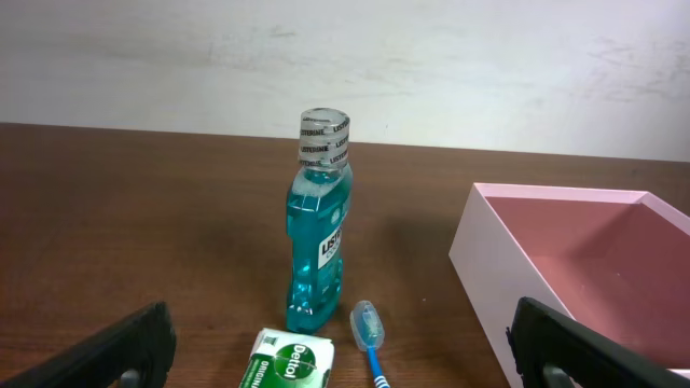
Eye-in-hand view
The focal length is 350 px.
Q1. Quick one: depth of the spot at pixel (312, 340)? Round it. Spell it out.
A1. Twenty-five centimetres

Q2. Quick one: depth of the spot at pixel (559, 272)? Round it. Spell it out.
A2. Thirty-eight centimetres

Q3. Quick one: depth of the spot at pixel (161, 93)? Round it. Spell it out.
A3. Fifty-six centimetres

